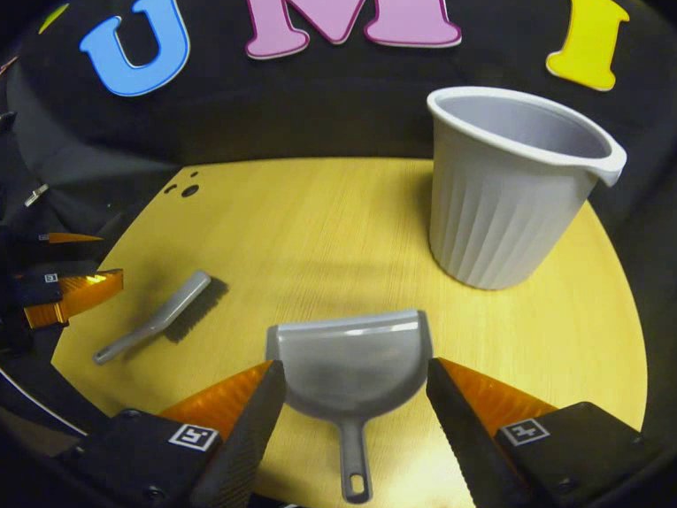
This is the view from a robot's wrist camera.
Query: Camera distance of pixel column 226, row 80 in cm? Digits only.
Result: 40.3
Query: Which one is more in the foreground, the worktop at pixel column 311, row 222 or pixel column 545, row 342?
Result: pixel column 545, row 342
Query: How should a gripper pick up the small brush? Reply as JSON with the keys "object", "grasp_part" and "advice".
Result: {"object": "brush", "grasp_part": "handle", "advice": "Close the fingers across the handle and keep clear of the bristles."}
Query: For this image, determine the depth of pixel column 164, row 320. I need it in cm. Digits only.
Result: 34.0
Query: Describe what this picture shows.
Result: A gray dustpan, a small gray brush and a light gray bin are on a yellowish wooden table, with colorful letters against a black background behind it and orange-tipped gripper fingers in the foreground.
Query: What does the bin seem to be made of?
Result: The bin seems to be made of light gray plastic.
